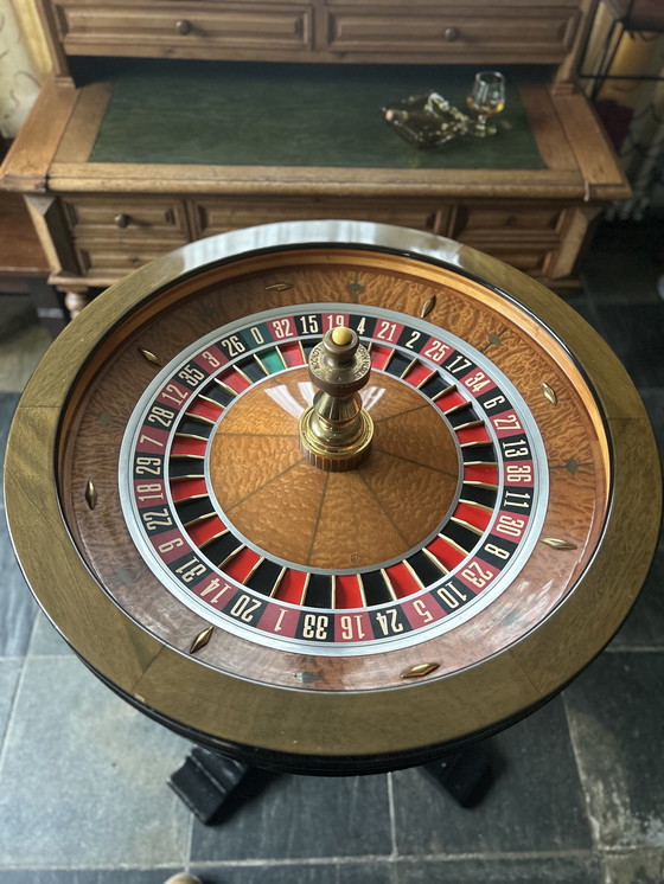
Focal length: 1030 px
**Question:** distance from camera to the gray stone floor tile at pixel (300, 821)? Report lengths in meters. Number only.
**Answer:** 1.76

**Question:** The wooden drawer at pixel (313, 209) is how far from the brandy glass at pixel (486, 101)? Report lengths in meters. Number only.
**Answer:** 0.43

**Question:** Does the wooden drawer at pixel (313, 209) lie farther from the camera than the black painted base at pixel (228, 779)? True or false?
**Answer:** True.

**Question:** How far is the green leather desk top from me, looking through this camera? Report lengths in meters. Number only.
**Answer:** 2.15

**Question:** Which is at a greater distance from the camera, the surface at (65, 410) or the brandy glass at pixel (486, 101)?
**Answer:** brandy glass at pixel (486, 101)

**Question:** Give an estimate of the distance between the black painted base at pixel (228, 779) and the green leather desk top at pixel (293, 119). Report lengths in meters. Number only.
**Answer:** 1.32

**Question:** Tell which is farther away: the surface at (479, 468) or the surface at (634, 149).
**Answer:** surface at (634, 149)

